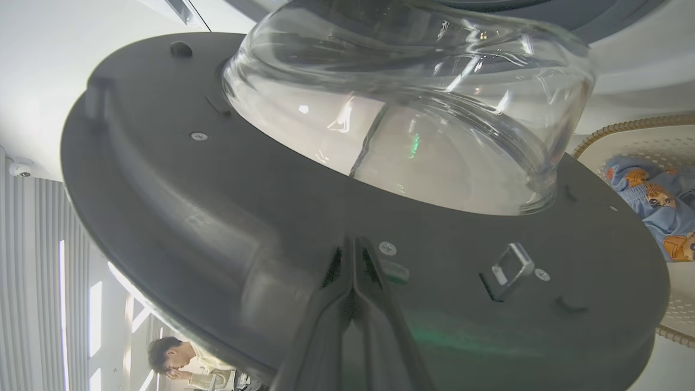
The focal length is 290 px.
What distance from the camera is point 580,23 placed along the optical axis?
0.24 meters

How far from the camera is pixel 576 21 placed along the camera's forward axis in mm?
244

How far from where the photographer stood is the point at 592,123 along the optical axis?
41.1 cm

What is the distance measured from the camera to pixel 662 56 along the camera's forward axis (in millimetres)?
230

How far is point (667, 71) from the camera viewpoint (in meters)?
0.24

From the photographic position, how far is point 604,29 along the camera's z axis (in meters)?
0.23

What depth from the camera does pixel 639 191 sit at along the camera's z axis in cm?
35.5

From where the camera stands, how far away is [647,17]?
0.20 meters

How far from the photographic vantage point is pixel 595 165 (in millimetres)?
417
